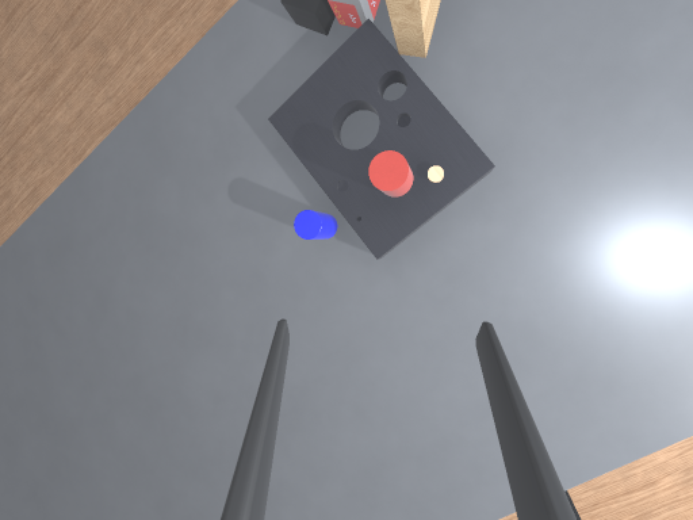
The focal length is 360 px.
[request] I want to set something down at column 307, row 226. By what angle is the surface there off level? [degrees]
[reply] 0°
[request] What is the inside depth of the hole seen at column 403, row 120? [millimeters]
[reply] 8 mm
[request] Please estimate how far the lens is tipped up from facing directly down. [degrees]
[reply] 16°
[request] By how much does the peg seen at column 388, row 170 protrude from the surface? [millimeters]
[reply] 45 mm
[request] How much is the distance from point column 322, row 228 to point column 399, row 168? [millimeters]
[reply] 92 mm
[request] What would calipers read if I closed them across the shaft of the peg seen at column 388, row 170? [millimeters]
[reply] 33 mm
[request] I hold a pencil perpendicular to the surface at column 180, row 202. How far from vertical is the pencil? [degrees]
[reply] 0°
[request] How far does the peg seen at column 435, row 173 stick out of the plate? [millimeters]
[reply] 6 mm
